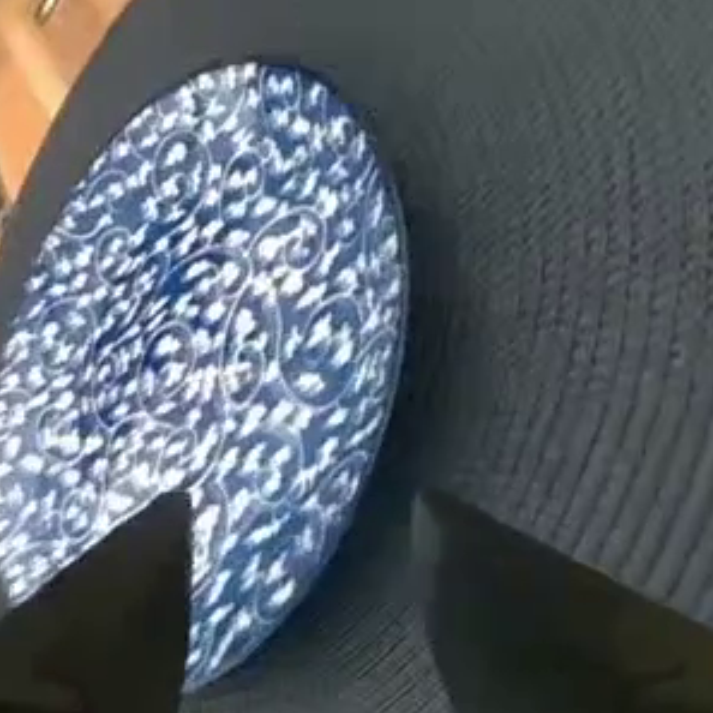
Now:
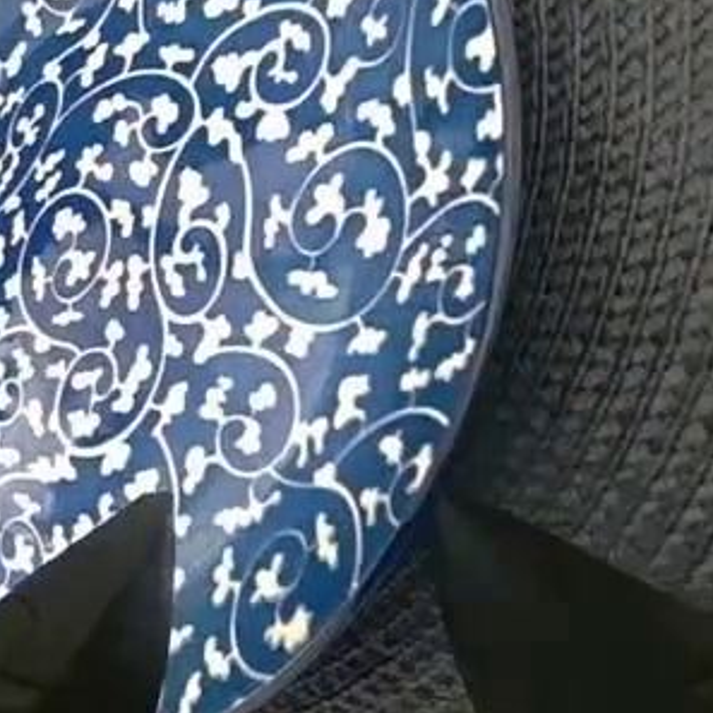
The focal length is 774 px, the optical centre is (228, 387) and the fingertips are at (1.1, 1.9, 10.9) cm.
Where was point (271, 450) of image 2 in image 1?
[285, 487]
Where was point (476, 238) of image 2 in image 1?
[387, 351]
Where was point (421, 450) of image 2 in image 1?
[355, 475]
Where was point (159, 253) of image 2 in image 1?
[225, 363]
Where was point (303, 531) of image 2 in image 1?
[298, 535]
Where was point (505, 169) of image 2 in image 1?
[400, 311]
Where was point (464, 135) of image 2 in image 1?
[386, 292]
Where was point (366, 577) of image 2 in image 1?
[329, 557]
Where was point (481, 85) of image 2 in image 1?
[393, 263]
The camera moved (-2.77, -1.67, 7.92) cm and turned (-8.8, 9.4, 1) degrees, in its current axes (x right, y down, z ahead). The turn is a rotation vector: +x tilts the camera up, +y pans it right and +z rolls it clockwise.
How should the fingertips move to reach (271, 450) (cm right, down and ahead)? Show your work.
Match in image 1: (285, 487)
Lens distortion: small
Without the rotation = (285, 487) rotated by (8.8, -9.4, -1) degrees = (158, 367)
Disparity in x = 158 - 271 = -113 px
Pixels from centre = 158 - 228 = -70 px
Depth = (focal length * move right - pixels from centre * move ahead) / disparity = (774 * (-2.77) - (-70) * 7.92) / (-113) = (-2143.98 - (-554.4)) / (-113) = -1589.58 / (-113) = 14.1 cm
Right of the camera = (x - centre x) * depth / focal length = (271 - 228) * 14.1 / 774 = 0.8 cm
Down from the camera = (y - centre y) * depth / focal length = (450 - 387) * 14.1 / 774 = 1.1 cm
Offset = (right, down, depth) - fingertips = (0.8, 1.1, 14.1) - (1.1, 1.9, 10.9) = (-0.3, -0.8, 3.2) cm
Is that point where the fingertips would close? no
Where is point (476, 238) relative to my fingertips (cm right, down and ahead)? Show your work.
Match in image 1: (387, 351)
Lens distortion: small
Without the rotation = (387, 351) rotated by (8.8, -9.4, -1) degrees = (258, 230)
Disparity in x = 258 - 476 = -218 px
Pixels from centre = 258 - 228 = 30 px
Depth = (focal length * move right - pixels from centre * move ahead) / disparity = (774 * (-2.77) - 30 * 7.92) / (-218) = (-2143.98 - 237.6) / (-218) = -2381.58 / (-218) = 10.9 cm
Right of the camera = (x - centre x) * depth / focal length = (476 - 228) * 10.9 / 774 = 3.5 cm
Down from the camera = (y - centre y) * depth / focal length = (238 - 387) * 10.9 / 774 = -2.1 cm
Offset = (right, down, depth) - fingertips = (3.5, -2.1, 10.9) - (1.1, 1.9, 10.9) = (2.4, -4.0, 0.0) cm
Is that point where the fingertips would close? no
